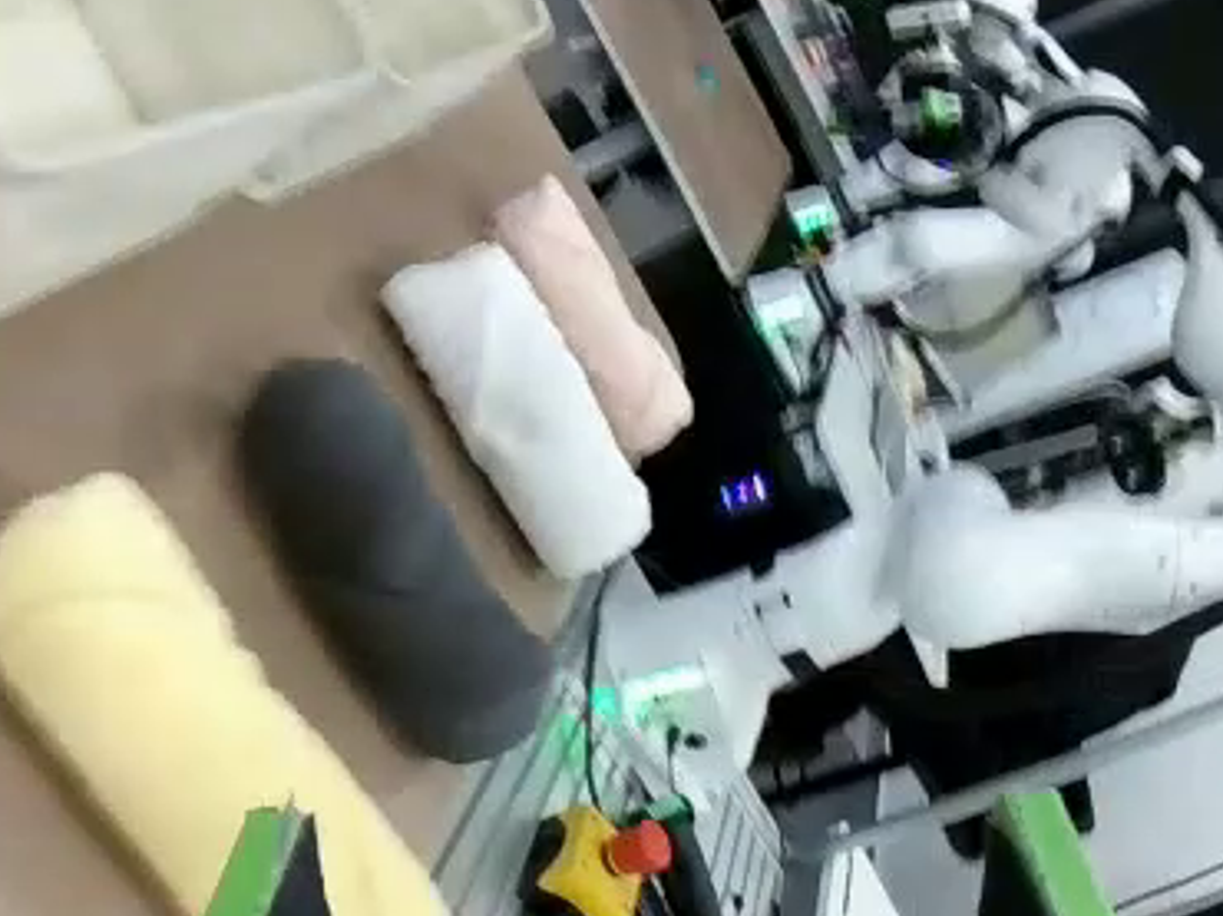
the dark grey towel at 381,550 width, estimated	0.083 m.
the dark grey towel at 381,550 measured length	0.210 m.
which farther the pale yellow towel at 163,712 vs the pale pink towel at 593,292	The pale pink towel.
